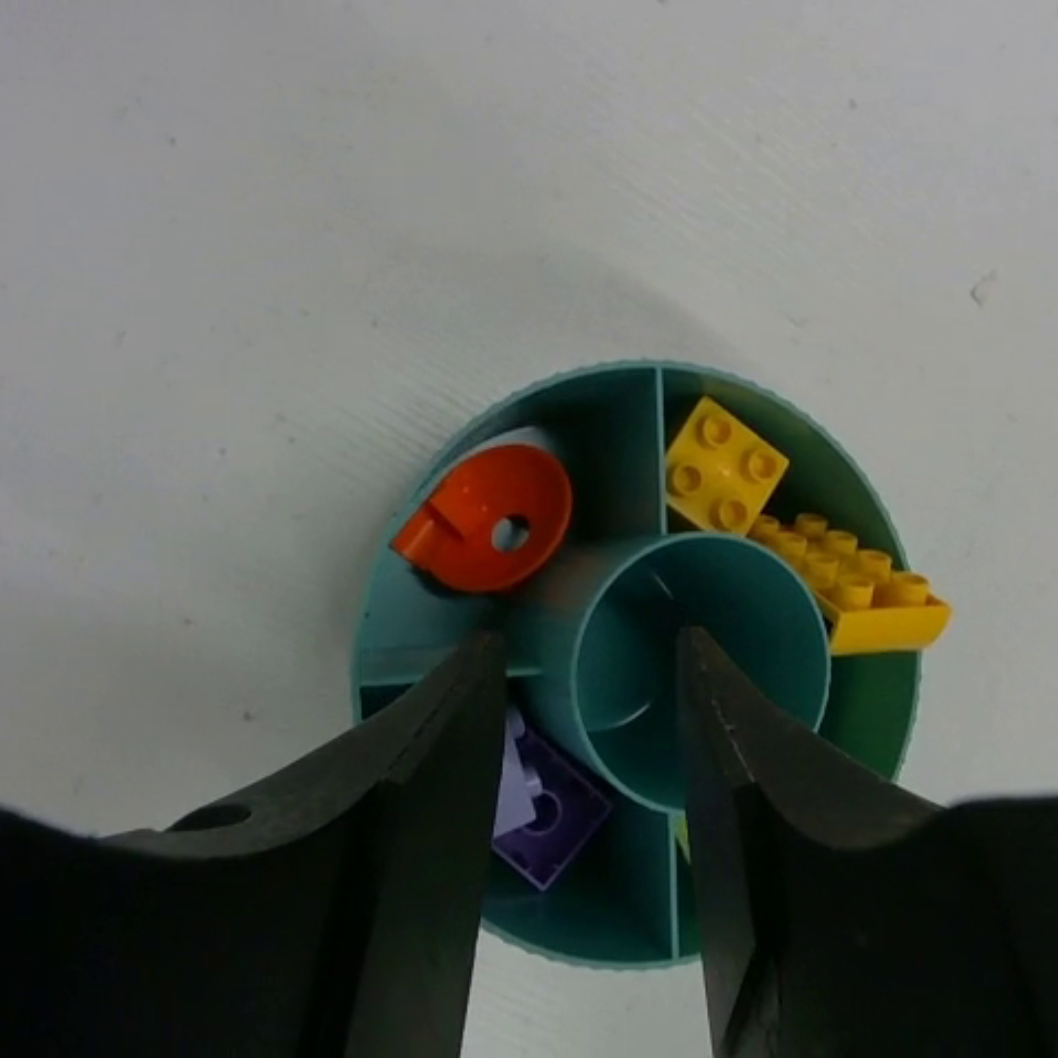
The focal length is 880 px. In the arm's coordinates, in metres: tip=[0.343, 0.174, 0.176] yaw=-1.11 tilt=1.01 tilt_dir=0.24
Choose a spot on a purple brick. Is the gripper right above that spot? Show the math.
Purple brick: pixel (569, 805)
Spot straight below the gripper: (521, 642)
Gap right in the image ~ 0.024 m
Gap up in the image ~ -0.048 m
Image right, in the arm's axes = (cos(yaw), sin(yaw)) = (cos(-1.11), sin(-1.11)) = (0.445, -0.896)
Image up, in the arm's axes = (-sin(yaw), cos(yaw)) = (0.896, 0.445)
Move = gap right * image right + gap up * image up = 0.024 * (0.445, -0.896) + (-0.048) * (0.896, 0.445) = (-0.032, -0.043) m
New position = tip + move = (0.343, 0.174) + (-0.032, -0.043) = (0.311, 0.131) m
Distance to move = sqrt((-0.032)**2 + (-0.043)**2) = 0.054 m
Lined up (within 0.02 m)? 0.054 >= 0.02, so no
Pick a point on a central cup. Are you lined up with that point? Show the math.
Central cup: pixel (620, 673)
Spot straight below the gripper: (521, 642)
Gap right in the image ~ 0.047 m
Gap up in the image ~ -0.012 m
Image right, in the arm's axes = (cos(yaw), sin(yaw)) = (cos(-1.11), sin(-1.11)) = (0.445, -0.896)
Image up, in the arm's axes = (-sin(yaw), cos(yaw)) = (0.896, 0.445)
Move = gap right * image right + gap up * image up = 0.047 * (0.445, -0.896) + (-0.012) * (0.896, 0.445) = (0.010, -0.047) m
New position = tip + move = (0.343, 0.174) + (0.010, -0.047) = (0.353, 0.127) m
Distance to move = sqrt(0.010**2 + (-0.047)**2) = 0.048 m
Lined up (within 0.02 m)? 0.048 >= 0.02, so no
